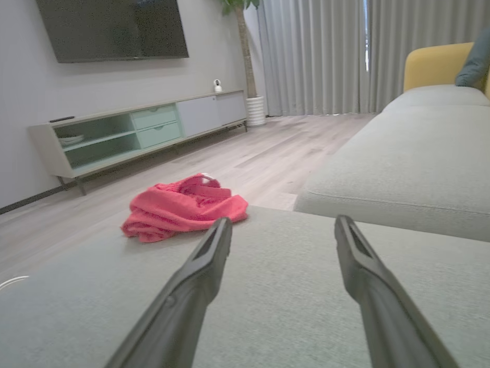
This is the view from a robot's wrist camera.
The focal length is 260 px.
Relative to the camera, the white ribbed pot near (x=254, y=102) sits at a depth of 3.33 m.
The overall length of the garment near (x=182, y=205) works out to 0.17 m.
